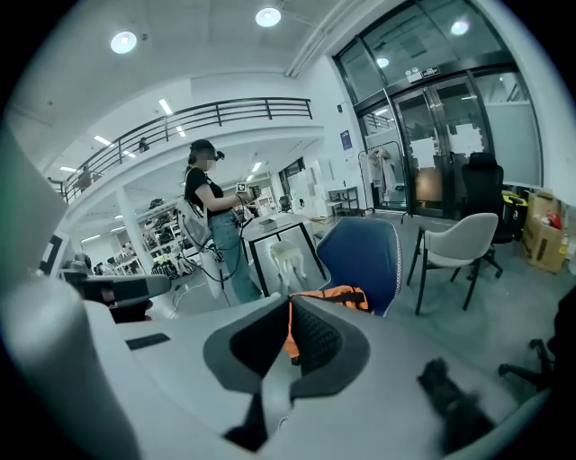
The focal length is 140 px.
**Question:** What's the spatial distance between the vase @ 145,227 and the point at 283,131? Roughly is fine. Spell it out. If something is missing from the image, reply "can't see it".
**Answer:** can't see it

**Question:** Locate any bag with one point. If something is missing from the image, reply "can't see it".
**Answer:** 347,295

